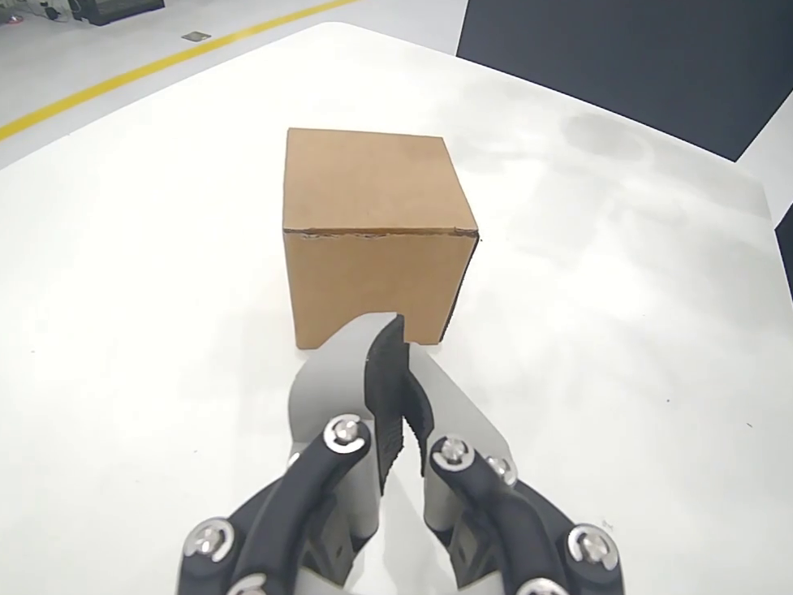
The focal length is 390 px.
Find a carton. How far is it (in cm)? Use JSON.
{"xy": [369, 243], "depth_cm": 16.1}
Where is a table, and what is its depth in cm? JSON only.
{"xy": [95, 323], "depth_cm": 20.9}
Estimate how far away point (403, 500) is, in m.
0.175
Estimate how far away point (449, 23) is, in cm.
266.8
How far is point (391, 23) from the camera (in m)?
2.485
